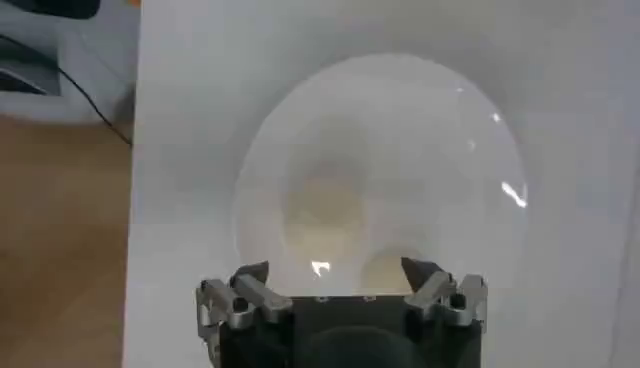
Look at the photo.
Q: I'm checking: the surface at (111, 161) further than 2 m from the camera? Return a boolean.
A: False
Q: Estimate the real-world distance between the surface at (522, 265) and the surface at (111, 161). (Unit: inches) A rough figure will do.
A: 42 in
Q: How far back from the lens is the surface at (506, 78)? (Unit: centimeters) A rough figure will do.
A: 36 cm
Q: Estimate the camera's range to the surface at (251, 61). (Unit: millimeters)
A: 308 mm
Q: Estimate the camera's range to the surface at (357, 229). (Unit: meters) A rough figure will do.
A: 0.34 m
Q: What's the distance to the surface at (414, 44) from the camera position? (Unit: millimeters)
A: 339 mm
